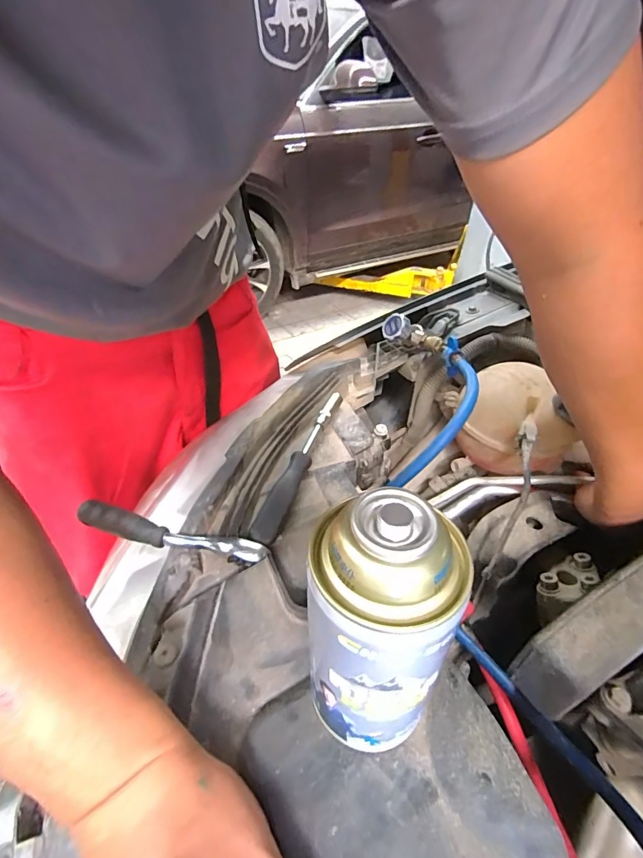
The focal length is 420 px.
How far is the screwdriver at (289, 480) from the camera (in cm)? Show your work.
Edge pixels: (333, 394), (258, 543)
Physical size across the line of sight ≈ 15.8 cm
Apparent size = √((333 − 258)² + (543 − 394)²) = 167 px
Distance = focal length × physical size / apparent size = 420 × 15.8 / 167 = 39.7 cm
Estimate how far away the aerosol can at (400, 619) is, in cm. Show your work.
Edge pixels: (427, 501), (330, 732)
Physical size across the line of sight ≈ 11.2 cm
Apparent size = √((427 − 330)² + (732 − 501)²) = 251 px
Distance = focal length × physical size / apparent size = 420 × 11.2 / 251 = 18.7 cm
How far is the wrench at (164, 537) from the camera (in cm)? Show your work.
Edge pixels: (77, 510), (266, 558)
Physical size across the line of sight ≈ 14.9 cm
Apparent size = √((266 − 77)² + (558 − 510)²) = 195 px
Distance = focal length × physical size / apparent size = 420 × 14.9 / 195 = 32.1 cm
